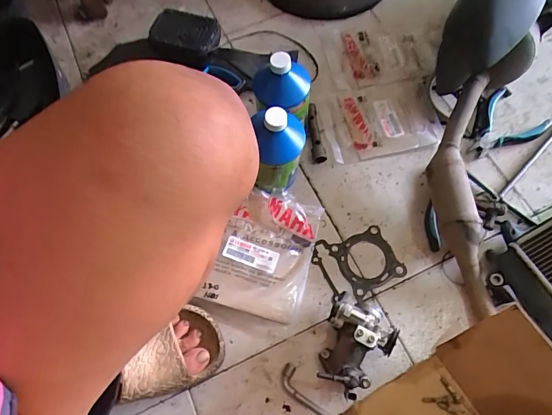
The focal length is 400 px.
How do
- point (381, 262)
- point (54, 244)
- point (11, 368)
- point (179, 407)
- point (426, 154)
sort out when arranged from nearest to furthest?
point (54, 244), point (11, 368), point (179, 407), point (381, 262), point (426, 154)

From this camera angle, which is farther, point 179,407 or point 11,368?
point 179,407

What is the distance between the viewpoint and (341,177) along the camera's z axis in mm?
689

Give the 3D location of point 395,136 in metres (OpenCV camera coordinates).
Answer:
(0.217, -0.129, 0.721)

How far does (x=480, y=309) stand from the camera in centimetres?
57.2

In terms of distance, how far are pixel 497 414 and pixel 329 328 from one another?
0.783 feet

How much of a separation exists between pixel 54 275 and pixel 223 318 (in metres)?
0.408

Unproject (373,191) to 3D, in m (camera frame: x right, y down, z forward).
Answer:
(0.169, -0.028, 0.685)

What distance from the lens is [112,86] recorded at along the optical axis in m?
0.206

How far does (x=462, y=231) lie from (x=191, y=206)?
1.571 feet

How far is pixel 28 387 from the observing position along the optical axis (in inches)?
9.16

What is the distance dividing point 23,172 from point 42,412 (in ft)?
0.484

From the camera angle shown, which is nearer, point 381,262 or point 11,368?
point 11,368

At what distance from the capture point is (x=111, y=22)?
854 mm

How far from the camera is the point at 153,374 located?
0.510 m

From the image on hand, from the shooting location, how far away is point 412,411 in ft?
1.768

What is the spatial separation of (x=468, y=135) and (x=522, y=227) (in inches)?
7.19

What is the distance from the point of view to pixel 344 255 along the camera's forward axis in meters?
0.632

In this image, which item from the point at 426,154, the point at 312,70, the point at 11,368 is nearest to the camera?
the point at 11,368

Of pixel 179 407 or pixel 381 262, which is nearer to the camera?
pixel 179 407

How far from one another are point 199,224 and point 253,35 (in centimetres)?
71.3

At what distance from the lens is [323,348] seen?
57.2cm

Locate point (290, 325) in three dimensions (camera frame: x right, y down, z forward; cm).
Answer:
(2.2, 17.5, 59.1)
